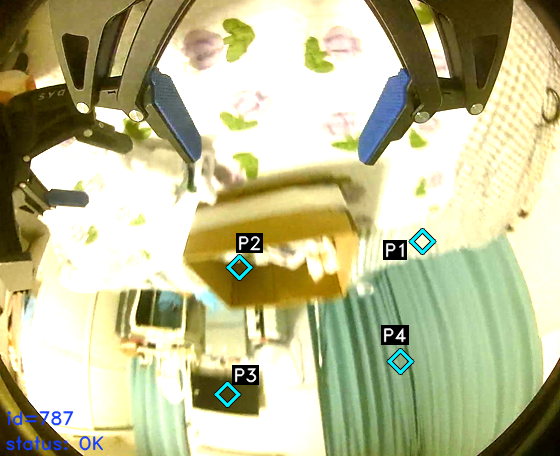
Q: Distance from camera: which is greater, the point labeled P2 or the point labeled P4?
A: The point labeled P4
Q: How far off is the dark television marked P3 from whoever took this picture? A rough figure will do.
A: ~1.5 meters
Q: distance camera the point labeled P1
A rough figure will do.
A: ~0.4 meters
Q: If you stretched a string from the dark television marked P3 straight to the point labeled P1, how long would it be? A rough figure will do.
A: ~2.1 meters
